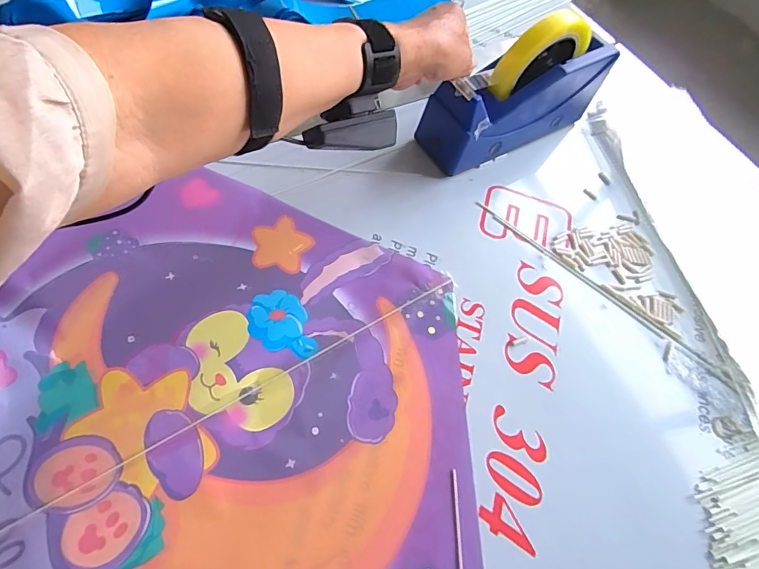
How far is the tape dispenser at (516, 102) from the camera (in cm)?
47.3
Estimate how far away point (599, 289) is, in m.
0.429
